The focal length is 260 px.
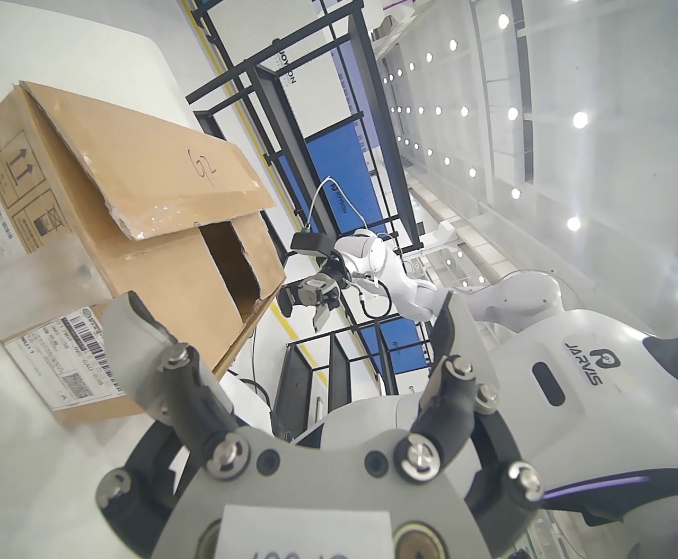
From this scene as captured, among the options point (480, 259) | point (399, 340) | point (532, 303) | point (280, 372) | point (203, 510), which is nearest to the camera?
point (203, 510)

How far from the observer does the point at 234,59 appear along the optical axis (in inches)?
91.34

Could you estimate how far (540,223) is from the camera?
4583mm

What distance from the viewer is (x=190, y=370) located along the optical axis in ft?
0.23

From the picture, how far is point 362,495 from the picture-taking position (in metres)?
0.05

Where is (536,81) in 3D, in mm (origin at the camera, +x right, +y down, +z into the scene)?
(2869, -2867, 3575)

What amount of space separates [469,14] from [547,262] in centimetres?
429.9

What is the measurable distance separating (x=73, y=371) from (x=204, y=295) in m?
0.11

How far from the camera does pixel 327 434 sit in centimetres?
52.8

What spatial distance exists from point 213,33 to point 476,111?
4.51m

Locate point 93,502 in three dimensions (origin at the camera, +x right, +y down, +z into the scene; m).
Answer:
(-0.238, 0.218, 0.202)

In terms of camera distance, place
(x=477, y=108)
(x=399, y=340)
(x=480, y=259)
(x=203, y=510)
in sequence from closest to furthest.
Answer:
(x=203, y=510) → (x=399, y=340) → (x=477, y=108) → (x=480, y=259)

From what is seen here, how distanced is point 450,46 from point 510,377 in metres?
6.13

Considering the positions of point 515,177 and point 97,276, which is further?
point 515,177

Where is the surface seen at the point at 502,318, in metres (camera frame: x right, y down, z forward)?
(0.370, 0.087, 0.584)

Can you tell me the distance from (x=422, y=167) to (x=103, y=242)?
7.24 meters

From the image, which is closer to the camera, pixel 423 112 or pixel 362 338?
pixel 362 338

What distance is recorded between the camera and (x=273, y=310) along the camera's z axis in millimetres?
2075

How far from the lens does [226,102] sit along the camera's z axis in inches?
41.54

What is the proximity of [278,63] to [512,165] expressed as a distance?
4.30 metres

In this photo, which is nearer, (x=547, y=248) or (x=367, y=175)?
(x=367, y=175)

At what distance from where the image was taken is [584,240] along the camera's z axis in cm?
405.7

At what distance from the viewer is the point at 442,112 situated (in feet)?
17.62
